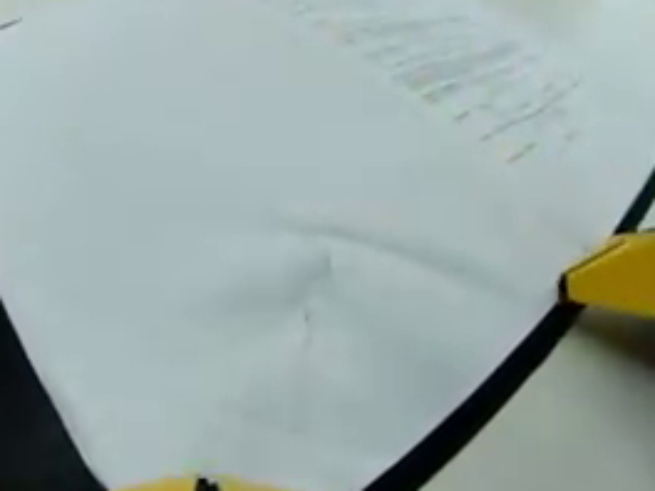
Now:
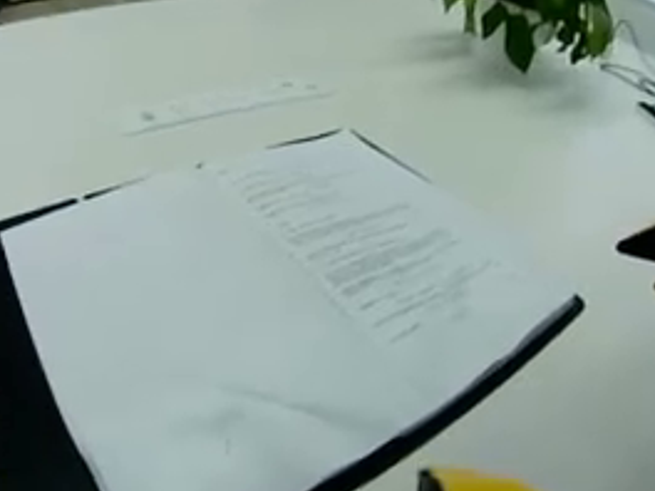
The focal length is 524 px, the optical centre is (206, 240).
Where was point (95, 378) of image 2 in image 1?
[61, 234]
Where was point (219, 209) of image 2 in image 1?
[225, 11]
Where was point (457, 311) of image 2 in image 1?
[567, 131]
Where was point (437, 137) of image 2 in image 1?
out of view
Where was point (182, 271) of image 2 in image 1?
[185, 78]
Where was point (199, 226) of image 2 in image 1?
[201, 29]
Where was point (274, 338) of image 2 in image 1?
[344, 156]
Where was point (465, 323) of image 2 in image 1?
[581, 146]
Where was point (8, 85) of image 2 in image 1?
out of view
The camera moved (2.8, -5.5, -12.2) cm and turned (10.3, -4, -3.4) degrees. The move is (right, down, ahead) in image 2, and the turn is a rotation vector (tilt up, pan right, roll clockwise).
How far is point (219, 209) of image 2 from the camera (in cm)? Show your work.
Same point in image 1: (225, 11)
Lens distortion: too large to triangulate
Estimated depth ≈ 42.7 cm
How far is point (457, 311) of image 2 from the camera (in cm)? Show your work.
Same point in image 1: (567, 131)
Lens distortion: too large to triangulate
Estimated depth ≈ 33.2 cm
